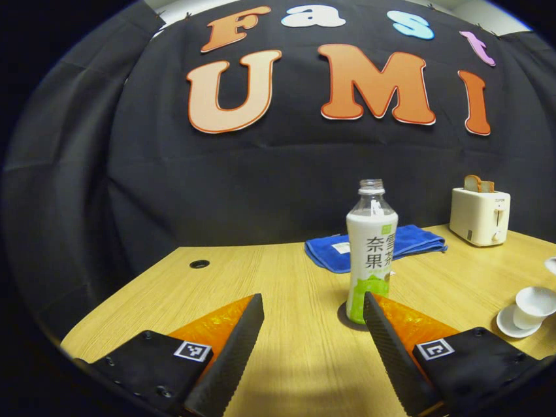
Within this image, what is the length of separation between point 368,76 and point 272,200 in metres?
0.510

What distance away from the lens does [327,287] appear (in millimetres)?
356

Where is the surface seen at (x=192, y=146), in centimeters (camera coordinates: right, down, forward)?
(-25.5, -20.2, 55.0)

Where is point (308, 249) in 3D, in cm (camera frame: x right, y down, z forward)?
(7.9, 12.3, 53.7)

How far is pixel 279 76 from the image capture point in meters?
0.484

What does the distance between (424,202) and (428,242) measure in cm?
21.3

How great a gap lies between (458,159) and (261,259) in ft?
2.406

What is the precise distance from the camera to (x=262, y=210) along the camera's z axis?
59.3 centimetres

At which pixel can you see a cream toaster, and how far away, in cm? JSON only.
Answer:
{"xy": [479, 216], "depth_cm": 34.9}

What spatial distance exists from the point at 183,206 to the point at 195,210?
0.139 ft

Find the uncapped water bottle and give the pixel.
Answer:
(372, 256)

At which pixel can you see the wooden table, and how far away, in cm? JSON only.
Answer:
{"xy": [285, 282], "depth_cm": 39.7}

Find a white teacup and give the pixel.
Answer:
(536, 300)

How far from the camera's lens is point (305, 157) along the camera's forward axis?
1.785 ft

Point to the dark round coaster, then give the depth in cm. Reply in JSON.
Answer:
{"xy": [343, 316], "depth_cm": 26.3}

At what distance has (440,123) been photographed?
0.460 meters

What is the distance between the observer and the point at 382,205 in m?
0.213

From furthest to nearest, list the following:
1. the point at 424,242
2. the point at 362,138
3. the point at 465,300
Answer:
1. the point at 362,138
2. the point at 424,242
3. the point at 465,300

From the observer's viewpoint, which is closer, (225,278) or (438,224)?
(225,278)

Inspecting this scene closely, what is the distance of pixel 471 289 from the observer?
0.216 m

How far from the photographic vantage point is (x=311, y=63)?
0.464 meters

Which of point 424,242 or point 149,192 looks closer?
point 424,242
